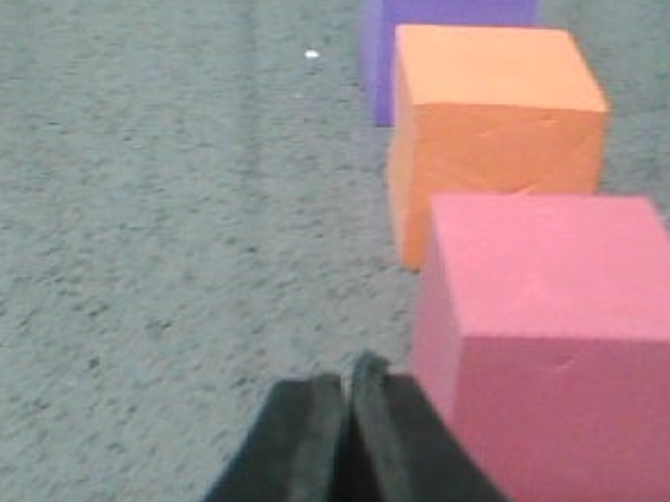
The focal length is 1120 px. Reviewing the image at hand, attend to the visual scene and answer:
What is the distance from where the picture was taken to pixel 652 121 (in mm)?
463

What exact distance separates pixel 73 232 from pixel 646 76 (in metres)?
0.269

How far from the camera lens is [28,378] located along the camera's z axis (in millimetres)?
317

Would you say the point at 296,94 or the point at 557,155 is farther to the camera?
the point at 296,94

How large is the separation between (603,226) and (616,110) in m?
0.202

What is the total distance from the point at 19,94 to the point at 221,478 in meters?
0.392

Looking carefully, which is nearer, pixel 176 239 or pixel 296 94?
pixel 176 239

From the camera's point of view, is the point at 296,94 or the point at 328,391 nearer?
the point at 328,391

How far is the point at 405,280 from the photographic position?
362mm

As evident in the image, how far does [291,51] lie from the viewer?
0.502 metres

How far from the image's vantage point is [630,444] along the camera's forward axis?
0.267m

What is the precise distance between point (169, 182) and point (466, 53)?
0.119m

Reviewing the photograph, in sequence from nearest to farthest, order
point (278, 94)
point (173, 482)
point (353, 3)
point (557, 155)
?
point (173, 482)
point (557, 155)
point (278, 94)
point (353, 3)

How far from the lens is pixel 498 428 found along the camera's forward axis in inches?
10.34

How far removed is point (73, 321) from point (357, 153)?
0.456 ft

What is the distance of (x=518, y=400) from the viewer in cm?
25.8

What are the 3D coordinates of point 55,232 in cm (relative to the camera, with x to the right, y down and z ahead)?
(-9.3, -0.6, 37.6)

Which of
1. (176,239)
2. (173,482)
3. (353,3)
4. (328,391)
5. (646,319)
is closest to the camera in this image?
(328,391)

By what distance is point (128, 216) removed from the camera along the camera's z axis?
385mm

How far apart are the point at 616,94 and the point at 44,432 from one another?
0.294m

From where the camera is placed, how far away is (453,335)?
0.255 metres

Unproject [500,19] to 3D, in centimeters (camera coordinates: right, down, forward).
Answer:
(6.3, -8.8, 42.3)

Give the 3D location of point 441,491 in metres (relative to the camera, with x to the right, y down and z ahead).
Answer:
(0.008, 0.019, 0.087)
